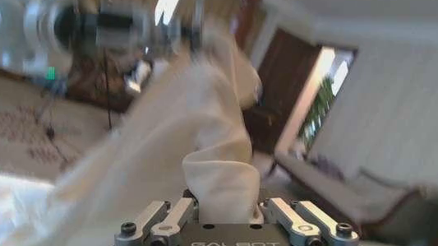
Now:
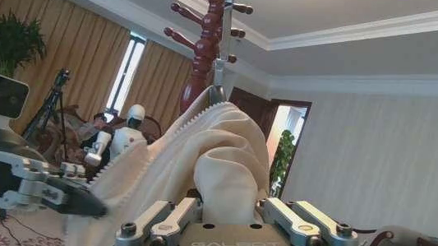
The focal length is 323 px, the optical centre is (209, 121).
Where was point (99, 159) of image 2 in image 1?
[138, 90]
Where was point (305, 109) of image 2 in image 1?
[350, 54]
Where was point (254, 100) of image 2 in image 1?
[295, 45]
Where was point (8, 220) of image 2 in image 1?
[57, 140]
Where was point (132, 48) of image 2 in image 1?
out of view
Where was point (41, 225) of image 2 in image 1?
[84, 146]
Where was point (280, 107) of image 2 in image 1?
[323, 51]
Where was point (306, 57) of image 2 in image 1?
out of view
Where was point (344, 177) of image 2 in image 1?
[383, 130]
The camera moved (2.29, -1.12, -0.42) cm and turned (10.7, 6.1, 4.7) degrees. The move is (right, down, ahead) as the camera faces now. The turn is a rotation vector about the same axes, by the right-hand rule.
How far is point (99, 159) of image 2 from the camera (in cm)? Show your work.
In image 1: (138, 90)
Lens distortion: small
Without the rotation = (138, 90) rotated by (-10.7, -6.1, -4.7) degrees = (101, 158)
Shift in x = 101 - 99 = 2 px, too small to triangulate
Estimated depth ≈ 250.3 cm
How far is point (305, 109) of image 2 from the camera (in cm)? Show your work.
In image 1: (350, 54)
Lens distortion: small
Without the rotation = (350, 54) rotated by (-10.7, -6.1, -4.7) degrees = (305, 107)
Shift in y = 107 - 109 = -2 px, too small to triangulate
Estimated depth ≈ 485.7 cm
